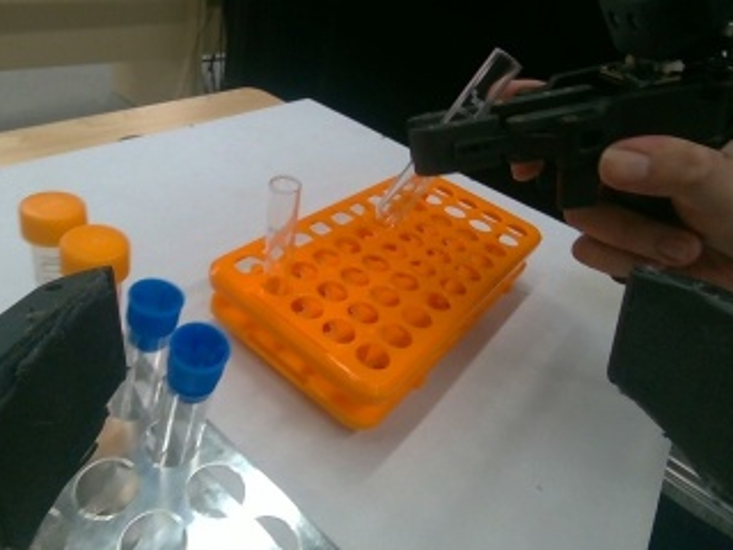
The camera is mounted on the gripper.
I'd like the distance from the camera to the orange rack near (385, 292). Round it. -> 30 centimeters
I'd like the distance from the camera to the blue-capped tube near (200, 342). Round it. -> 14 centimeters
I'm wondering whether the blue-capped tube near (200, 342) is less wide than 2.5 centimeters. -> yes
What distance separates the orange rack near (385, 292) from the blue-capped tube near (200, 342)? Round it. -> 18 centimeters
